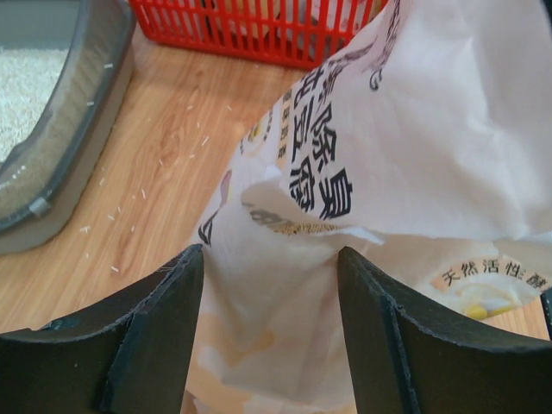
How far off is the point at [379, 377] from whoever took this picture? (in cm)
about 9.1cm
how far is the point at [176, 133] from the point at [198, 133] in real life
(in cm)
about 2.6cm
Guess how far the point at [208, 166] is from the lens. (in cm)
about 39.7cm
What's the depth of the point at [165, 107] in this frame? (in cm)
about 45.0cm
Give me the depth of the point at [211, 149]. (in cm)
about 41.1cm
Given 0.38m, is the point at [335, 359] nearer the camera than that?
yep
